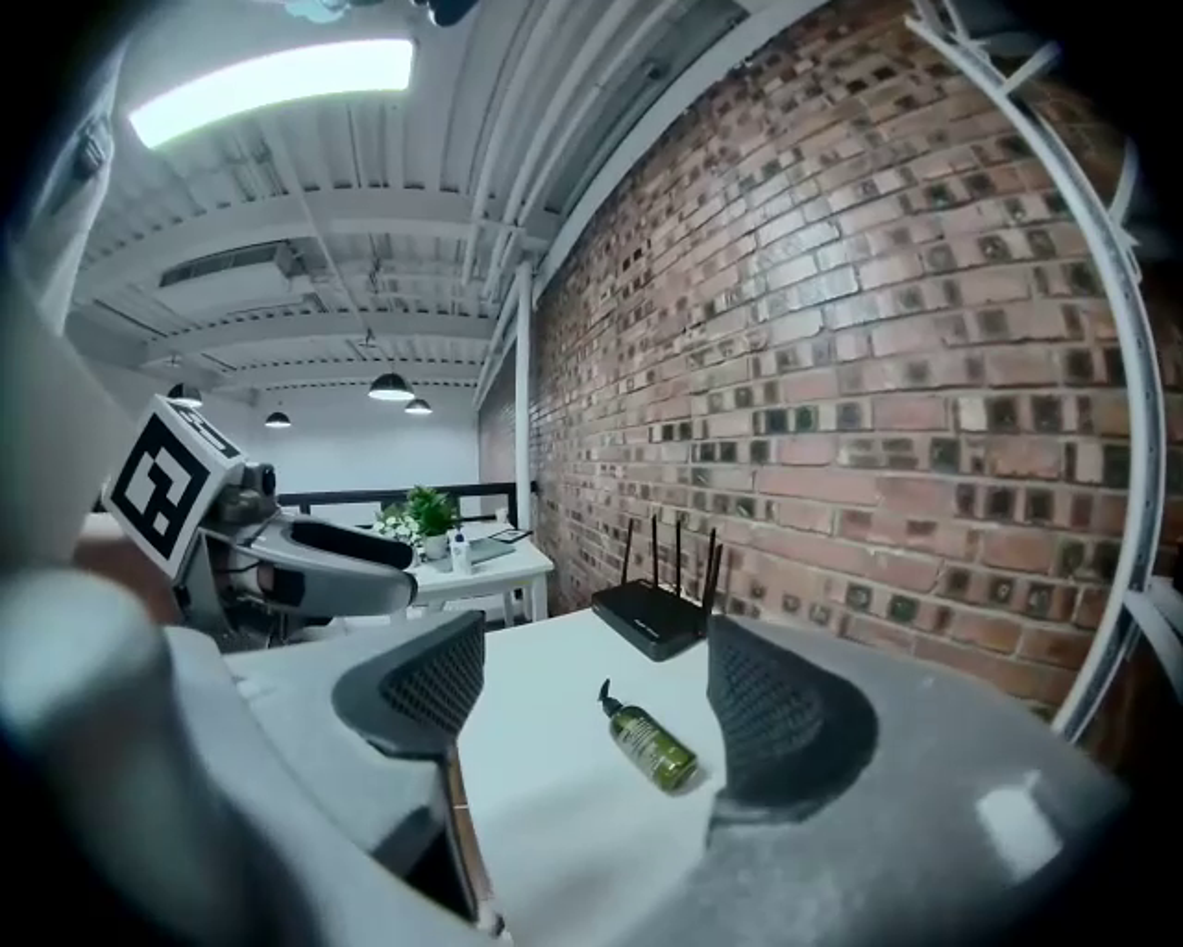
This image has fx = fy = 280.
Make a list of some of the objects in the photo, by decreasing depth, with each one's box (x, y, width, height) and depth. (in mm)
black pendant lamp: [368, 372, 46, 29]; 2373 mm
green potted plant: [405, 486, 53, 73]; 959 mm
white table: [409, 523, 146, 104]; 944 mm
white bottle: [451, 531, 22, 44]; 843 mm
black wifi router: [592, 516, 131, 146]; 519 mm

